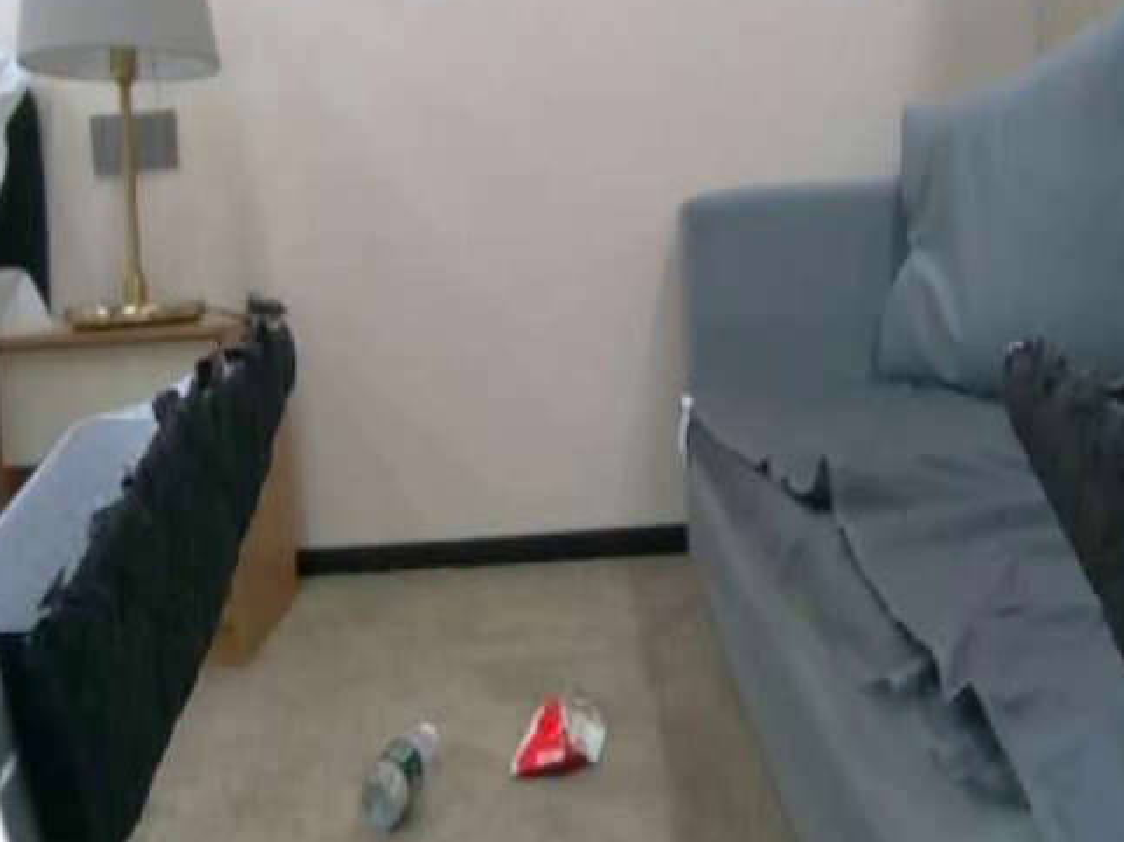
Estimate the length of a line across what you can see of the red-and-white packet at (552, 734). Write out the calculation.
Physical size ≈ 11.3 cm
Edges: (523, 740), (604, 726)
Apparent size = √((604 - 523)² + (740 - 726)²) = 82 px
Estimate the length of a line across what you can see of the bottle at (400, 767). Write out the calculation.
Physical size ≈ 14.0 cm
Edges: (372, 825), (422, 722)
Apparent size = √((422 - 372)² + (825 - 722)²) = 114 px
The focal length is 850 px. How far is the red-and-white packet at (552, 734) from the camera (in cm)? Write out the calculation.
Distance from the camera = focal length × physical size / apparent size = 850 × 11.3 / 82 = 117.1 cm
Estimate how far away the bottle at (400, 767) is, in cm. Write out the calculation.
Distance from the camera = focal length × physical size / apparent size = 850 × 14.0 / 114 = 104.4 cm
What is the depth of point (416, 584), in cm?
175.3
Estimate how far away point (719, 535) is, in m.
1.21
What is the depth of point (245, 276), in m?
1.81
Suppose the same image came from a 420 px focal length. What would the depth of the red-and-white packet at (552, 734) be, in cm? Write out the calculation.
Distance from the camera = focal length × physical size / apparent size = 420 × 11.3 / 82 = 57.9 cm
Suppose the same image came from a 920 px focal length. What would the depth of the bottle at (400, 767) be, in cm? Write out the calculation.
Distance from the camera = focal length × physical size / apparent size = 920 × 14.0 / 114 = 113.0 cm
